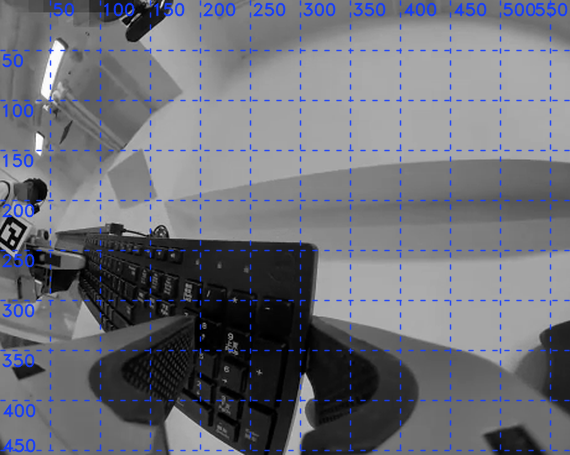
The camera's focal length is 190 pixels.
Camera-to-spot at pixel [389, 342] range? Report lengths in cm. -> 7.0
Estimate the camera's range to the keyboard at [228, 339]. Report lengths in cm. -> 9.4
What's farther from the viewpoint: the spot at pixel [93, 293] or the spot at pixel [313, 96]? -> spot at pixel [313, 96]
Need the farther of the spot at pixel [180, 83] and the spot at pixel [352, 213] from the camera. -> spot at pixel [180, 83]
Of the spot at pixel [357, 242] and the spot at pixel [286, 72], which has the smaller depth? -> spot at pixel [357, 242]
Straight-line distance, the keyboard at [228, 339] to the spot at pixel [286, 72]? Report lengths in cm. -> 107.3
